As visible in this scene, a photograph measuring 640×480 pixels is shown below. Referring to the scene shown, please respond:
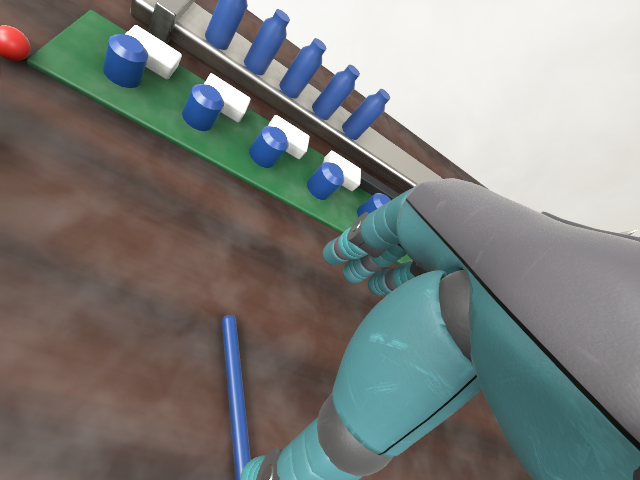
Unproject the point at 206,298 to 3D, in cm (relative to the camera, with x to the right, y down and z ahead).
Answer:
(-10.2, 5.3, 33.0)

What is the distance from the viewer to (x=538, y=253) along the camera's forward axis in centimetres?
6.6

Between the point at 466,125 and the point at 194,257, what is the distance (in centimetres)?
99.4

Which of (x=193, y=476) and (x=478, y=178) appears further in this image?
(x=478, y=178)

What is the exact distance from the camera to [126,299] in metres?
0.291

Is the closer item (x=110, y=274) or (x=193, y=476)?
(x=193, y=476)

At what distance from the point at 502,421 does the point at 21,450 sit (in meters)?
0.276

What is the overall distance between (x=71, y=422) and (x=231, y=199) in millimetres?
240

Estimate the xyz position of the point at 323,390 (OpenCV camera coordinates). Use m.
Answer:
(0.003, 0.146, 0.353)

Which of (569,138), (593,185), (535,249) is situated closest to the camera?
(535,249)

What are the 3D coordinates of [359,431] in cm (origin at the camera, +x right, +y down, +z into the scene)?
(1.0, 4.6, 8.9)

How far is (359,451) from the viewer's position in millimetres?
91

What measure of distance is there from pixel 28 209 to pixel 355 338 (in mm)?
304

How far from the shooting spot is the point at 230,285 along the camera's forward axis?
0.350 m

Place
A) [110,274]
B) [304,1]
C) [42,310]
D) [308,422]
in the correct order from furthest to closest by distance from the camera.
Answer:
1. [304,1]
2. [308,422]
3. [110,274]
4. [42,310]

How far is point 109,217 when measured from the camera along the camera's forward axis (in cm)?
31.4

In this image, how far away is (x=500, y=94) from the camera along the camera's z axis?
1.003 meters

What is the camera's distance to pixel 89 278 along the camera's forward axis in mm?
282

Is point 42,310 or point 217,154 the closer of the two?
point 42,310

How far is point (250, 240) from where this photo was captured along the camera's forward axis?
38.9cm

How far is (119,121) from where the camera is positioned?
366mm

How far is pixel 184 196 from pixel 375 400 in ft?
1.084

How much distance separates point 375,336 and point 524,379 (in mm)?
34
